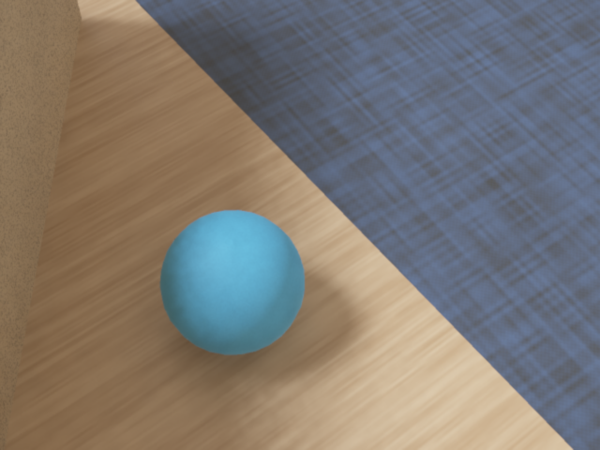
distance from camera to the ball seen at (232, 282)? Answer: 0.321 metres
distance from camera to point (208, 204)? Answer: 0.405 metres
distance from camera to point (97, 17)? Answer: 0.475 metres
distance from camera to point (303, 101)? Answer: 0.443 metres
distance from camera to point (18, 305)? Answer: 0.357 metres
distance from camera to point (7, 347)? Answer: 0.344 metres
